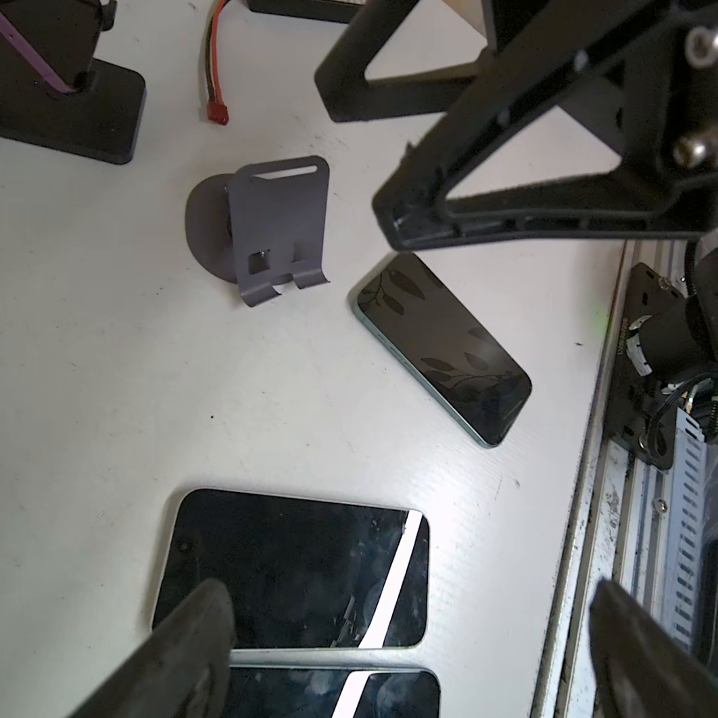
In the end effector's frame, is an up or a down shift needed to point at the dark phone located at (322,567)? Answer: Move the gripper down.
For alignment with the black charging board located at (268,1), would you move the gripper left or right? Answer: The black charging board located at (268,1)? left.
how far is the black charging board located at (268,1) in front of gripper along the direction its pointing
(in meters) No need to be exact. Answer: 0.40 meters forward.
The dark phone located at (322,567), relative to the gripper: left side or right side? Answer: That's left.
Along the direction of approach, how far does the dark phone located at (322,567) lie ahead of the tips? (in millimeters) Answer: 114 millimeters in the pointing direction.
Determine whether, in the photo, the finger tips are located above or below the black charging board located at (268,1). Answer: The finger tips appear below the black charging board located at (268,1) in the photo.
